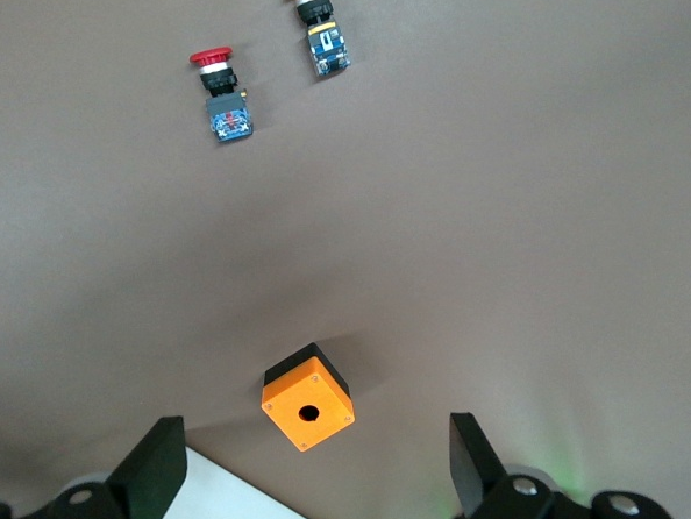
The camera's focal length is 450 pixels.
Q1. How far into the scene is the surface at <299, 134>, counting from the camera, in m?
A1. Approximately 0.441 m.

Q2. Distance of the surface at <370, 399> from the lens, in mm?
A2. Approximately 557 mm.

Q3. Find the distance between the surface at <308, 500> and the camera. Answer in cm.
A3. Its depth is about 60.1 cm.

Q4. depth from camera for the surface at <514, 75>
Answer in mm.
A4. I'd say 444 mm.

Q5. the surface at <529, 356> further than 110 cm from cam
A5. No.

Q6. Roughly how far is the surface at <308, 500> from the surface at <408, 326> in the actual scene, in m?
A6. It's about 0.285 m.

